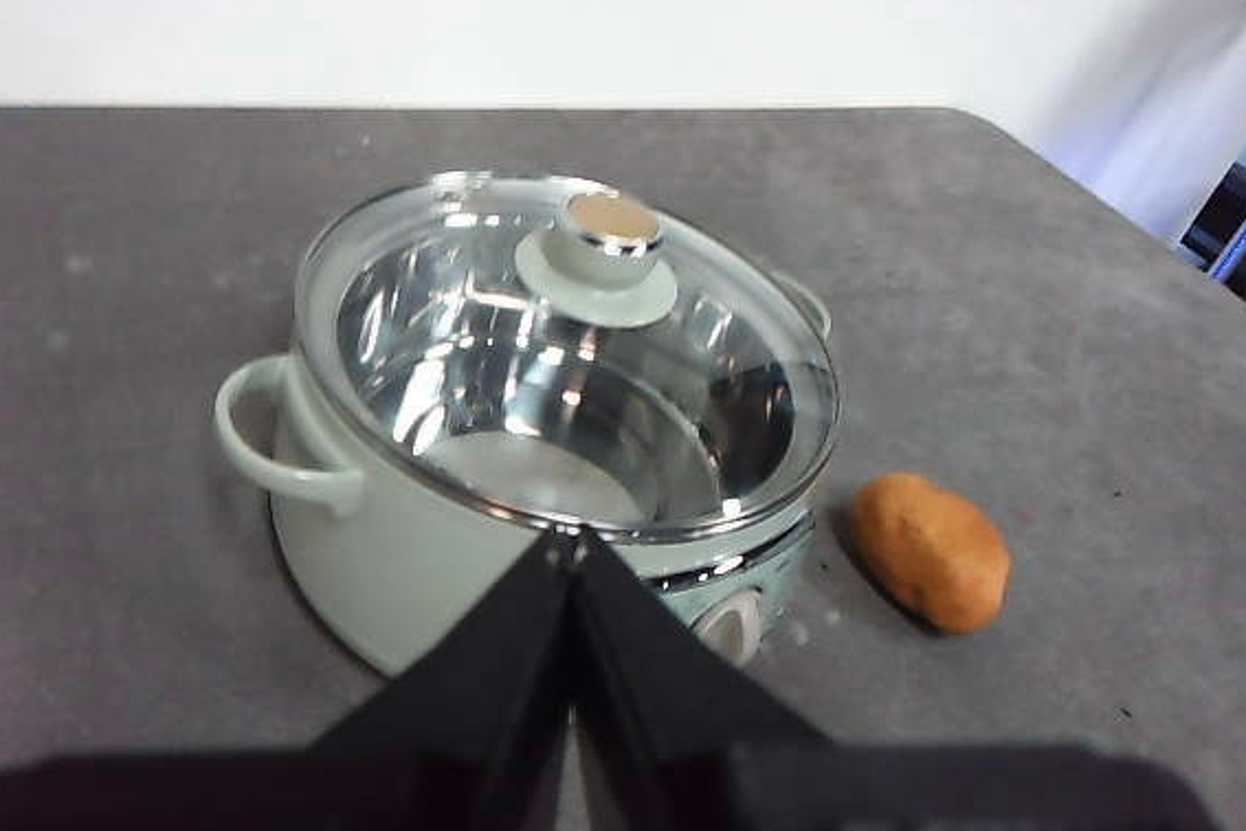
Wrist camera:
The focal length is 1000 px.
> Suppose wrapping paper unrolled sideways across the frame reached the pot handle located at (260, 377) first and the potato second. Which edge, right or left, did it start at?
left
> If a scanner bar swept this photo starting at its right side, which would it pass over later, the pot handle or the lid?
the pot handle
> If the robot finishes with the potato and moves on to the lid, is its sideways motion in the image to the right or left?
left
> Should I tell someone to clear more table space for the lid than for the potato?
yes
